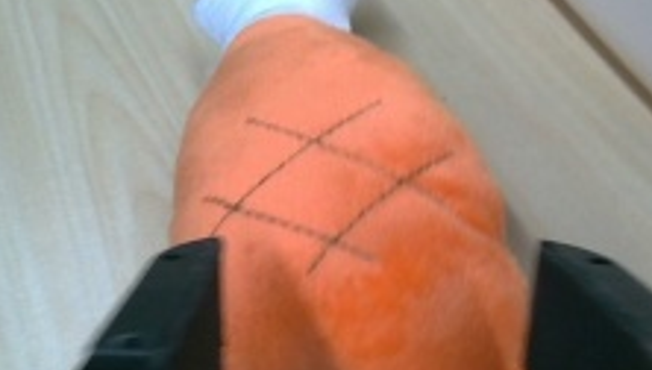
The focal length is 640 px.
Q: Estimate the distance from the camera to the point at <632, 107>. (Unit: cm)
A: Approx. 19.3cm
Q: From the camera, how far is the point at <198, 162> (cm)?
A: Approx. 14.3cm
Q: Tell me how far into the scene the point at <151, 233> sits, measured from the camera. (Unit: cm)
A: Approx. 18.5cm
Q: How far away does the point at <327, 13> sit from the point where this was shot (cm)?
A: Approx. 18.2cm
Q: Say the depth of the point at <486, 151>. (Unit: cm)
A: Approx. 18.9cm
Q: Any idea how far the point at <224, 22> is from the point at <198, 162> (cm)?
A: Approx. 6.4cm
